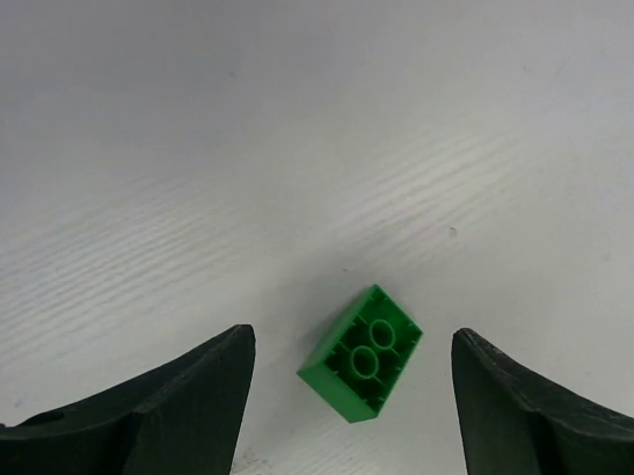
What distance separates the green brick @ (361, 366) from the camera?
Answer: 18.1cm
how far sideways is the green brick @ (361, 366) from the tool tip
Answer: 0.3cm to the right
